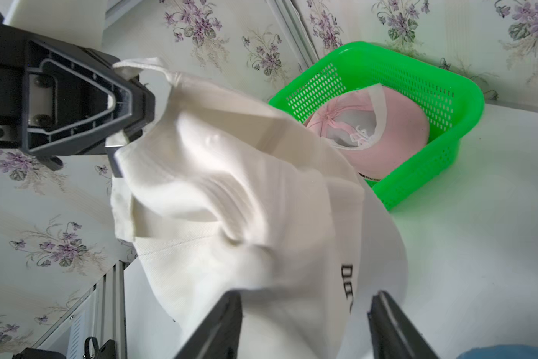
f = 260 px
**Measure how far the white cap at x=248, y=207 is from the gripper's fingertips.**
3.9 cm

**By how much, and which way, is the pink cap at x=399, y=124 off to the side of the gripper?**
16.4 cm to the right

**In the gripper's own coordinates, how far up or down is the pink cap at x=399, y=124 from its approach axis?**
6.1 cm down

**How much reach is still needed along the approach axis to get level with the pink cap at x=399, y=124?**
35.4 cm

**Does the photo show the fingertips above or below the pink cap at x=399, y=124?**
below

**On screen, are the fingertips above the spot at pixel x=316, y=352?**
yes

